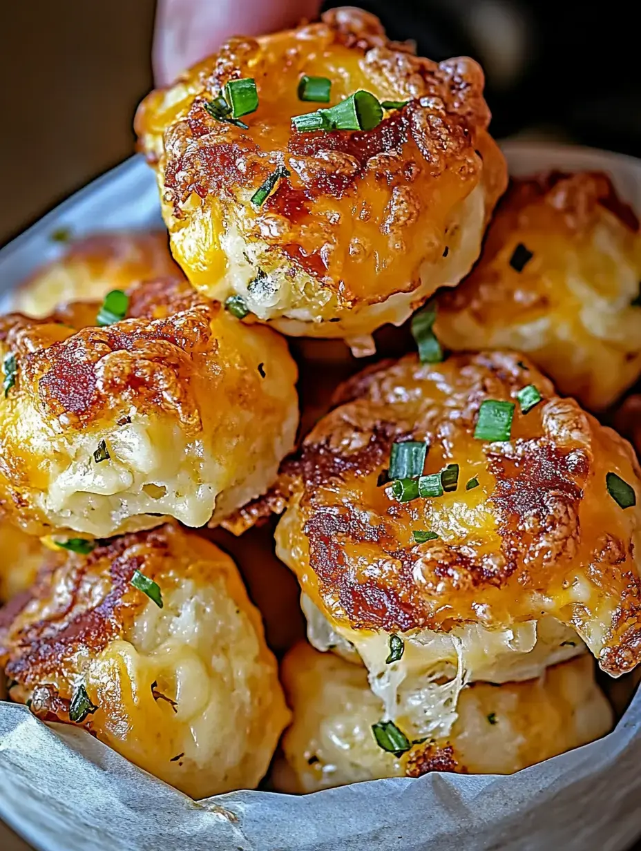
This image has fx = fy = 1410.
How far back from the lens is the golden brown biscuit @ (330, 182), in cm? 18.0
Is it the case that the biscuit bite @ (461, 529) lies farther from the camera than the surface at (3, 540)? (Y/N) N
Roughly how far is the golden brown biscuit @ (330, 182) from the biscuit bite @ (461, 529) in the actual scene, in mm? 48
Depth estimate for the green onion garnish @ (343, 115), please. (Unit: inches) 7.4
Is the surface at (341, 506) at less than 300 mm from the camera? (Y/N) Y
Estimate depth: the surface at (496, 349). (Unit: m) 0.212
